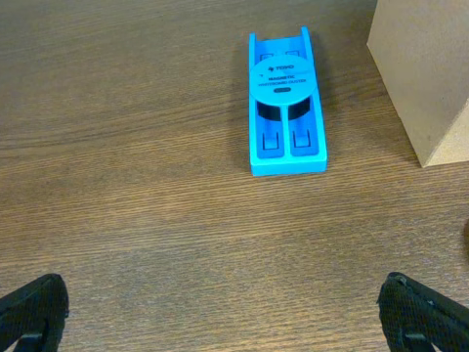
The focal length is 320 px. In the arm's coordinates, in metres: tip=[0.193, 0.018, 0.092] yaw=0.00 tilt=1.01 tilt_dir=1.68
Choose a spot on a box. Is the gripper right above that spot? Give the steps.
Box: at (456, 63)
Going straight down, the gripper lands at: (256, 327)
Offset right in the image ≈ 0.118 m
Offset up in the image ≈ 0.117 m
Image right, in the arm's axes = (cos(yaw), sin(yaw)) = (cos(0.00), sin(0.00)) = (1.000, 0.000)
Image up, in the arm's axes = (-sin(yaw), cos(yaw)) = (0.000, 1.000)
Move = offset right × image right + offset up × image up = 0.118 × (1.000, 0.000) + 0.117 × (0.000, 1.000) = (0.118, 0.117) m
Goal = tip + move = (0.193, 0.018) + (0.118, 0.117) = (0.311, 0.135) m
Length of the move = √(0.118² + 0.117²) = 0.166 m
Lined up (within 0.02 m)? 0.166 ≥ 0.02, so no
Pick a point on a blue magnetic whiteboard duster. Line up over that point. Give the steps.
Blue magnetic whiteboard duster: at (287, 132)
Going straight down, the gripper lands at: (256, 327)
Offset right in the image ≈ 0.030 m
Offset up in the image ≈ 0.122 m
Image right, in the arm's axes = (cos(yaw), sin(yaw)) = (cos(0.00), sin(0.00)) = (1.000, 0.000)
Image up, in the arm's axes = (-sin(yaw), cos(yaw)) = (0.000, 1.000)
Move = offset right × image right + offset up × image up = 0.030 × (1.000, 0.000) + 0.122 × (0.000, 1.000) = (0.030, 0.122) m
Goal = tip + move = (0.193, 0.018) + (0.030, 0.122) = (0.223, 0.140) m
Length of the move = √(0.030² + 0.122²) = 0.126 m
Already lined up (within 0.02 m)? 0.126 ≥ 0.02, so no
